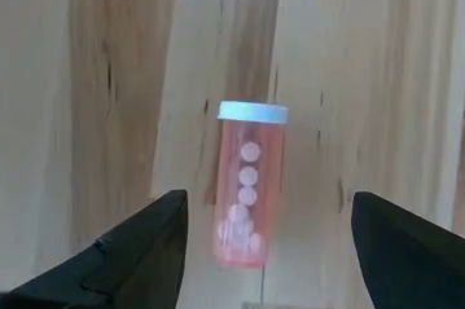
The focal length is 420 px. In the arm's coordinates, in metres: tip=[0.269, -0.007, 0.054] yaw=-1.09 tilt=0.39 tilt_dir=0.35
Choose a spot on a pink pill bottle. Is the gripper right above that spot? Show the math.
Pink pill bottle: pixel (250, 172)
Where the gripper would land: (256, 190)
Offset right in the picture: about -0.003 m
Offset up in the picture: about 0.008 m
Picture right, in the arm's axes = (cos(yaw), sin(yaw)) = (cos(-1.09), sin(-1.09)) = (0.462, -0.887)
Picture up, in the arm's axes = (-sin(yaw), cos(yaw)) = (0.887, 0.462)
Move = offset right * picture right + offset up * picture up = -0.003 * (0.462, -0.887) + 0.008 * (0.887, 0.462) = (0.006, 0.006) m
Target = tip + move = (0.269, -0.007) + (0.006, 0.006) = (0.275, -0.001) m
Length of the move = sqrt(0.006^2 + 0.006^2) = 0.008 m
Lined up (within 0.02 m)? 0.008 < 0.02, so yes
